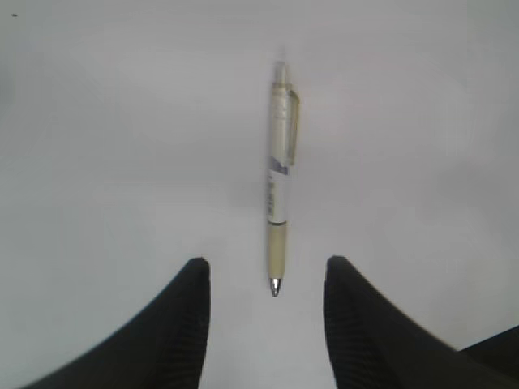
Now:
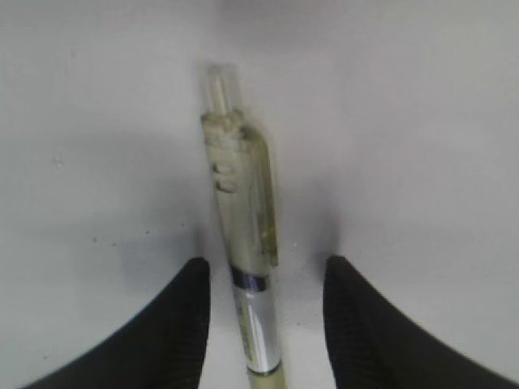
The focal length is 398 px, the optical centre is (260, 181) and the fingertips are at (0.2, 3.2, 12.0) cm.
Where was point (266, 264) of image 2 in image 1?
[288, 161]
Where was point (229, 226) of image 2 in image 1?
[276, 136]
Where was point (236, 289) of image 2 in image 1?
[271, 171]
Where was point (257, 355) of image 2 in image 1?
[277, 211]
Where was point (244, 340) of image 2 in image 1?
[270, 203]
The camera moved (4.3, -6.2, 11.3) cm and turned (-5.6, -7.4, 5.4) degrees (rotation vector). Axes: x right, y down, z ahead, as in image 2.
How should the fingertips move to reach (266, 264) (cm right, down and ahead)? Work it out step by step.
Same point in image 1: (288, 161)
Lens distortion: small
With the camera's turn undone = (288, 161) rotated by (5.6, 7.4, -5.4) degrees = (337, 116)
Shift in y = 116 - 264 = -148 px
Pixels from centre = 116 - 181 = -65 px
Depth = (focal length * move down - pixels from centre * move ahead) / shift = (398 * (-6.2) - (-65) * 11.3) / (-148) = (-2467.6 - (-734.5)) / (-148) = -1733.1 / (-148) = 11.7 cm
Right of the camera = (x - centre x) * depth / focal length = (266 - 260) * 11.7 / 398 = 0.2 cm
Down from the camera = (y - centre y) * depth / focal length = (264 - 181) * 11.7 / 398 = 2.4 cm
Offset = (right, down, depth) - fingertips = (0.2, 2.4, 11.7) - (0.2, 3.2, 12.0) = (0.0, -0.8, -0.3) cm
Between the fingers? yes
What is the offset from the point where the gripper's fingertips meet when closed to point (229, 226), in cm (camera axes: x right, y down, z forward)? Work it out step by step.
Same point in image 1: (276, 136)
Lens distortion: small
With the camera's turn undone = (276, 136) rotated by (5.6, 7.4, -5.4) degrees = (322, 91)
Shift in y = 91 - 226 = -135 px
Pixels from centre = 91 - 181 = -90 px
Depth = (focal length * move down - pixels from centre * move ahead) / shift = (398 * (-6.2) - (-90) * 11.3) / (-135) = (-2467.6 - (-1017)) / (-135) = -1450.6 / (-135) = 10.7 cm
Right of the camera = (x - centre x) * depth / focal length = (229 - 260) * 10.7 / 398 = -0.8 cm
Down from the camera = (y - centre y) * depth / focal length = (226 - 181) * 10.7 / 398 = 1.2 cm
Offset = (right, down, depth) - fingertips = (-0.8, 1.2, 10.7) - (0.2, 3.2, 12.0) = (-1.0, -2.0, -1.3) cm
Between the fingers? no
